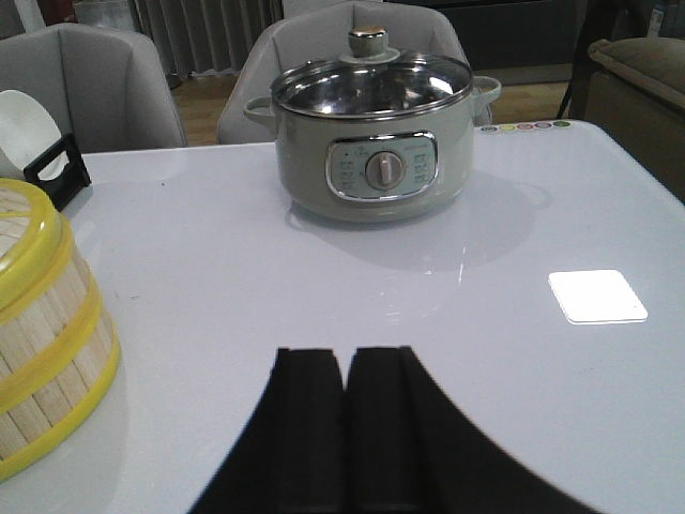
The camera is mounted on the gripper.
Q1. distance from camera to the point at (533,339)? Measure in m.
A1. around 0.447 meters

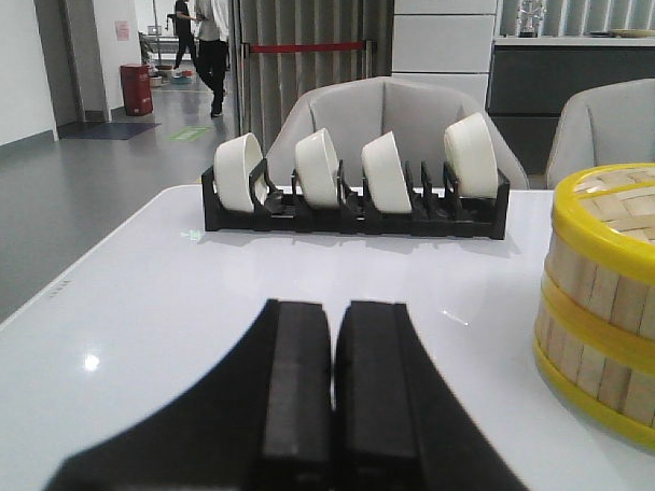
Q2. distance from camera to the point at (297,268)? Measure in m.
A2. around 0.618 meters

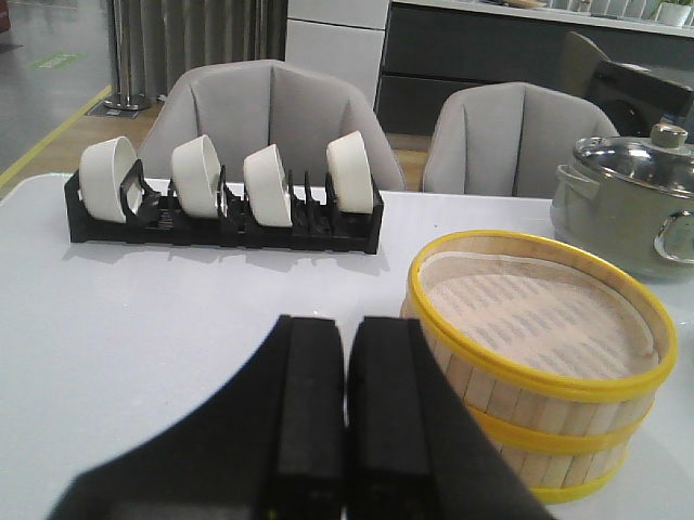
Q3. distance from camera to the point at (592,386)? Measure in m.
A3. around 0.358 meters

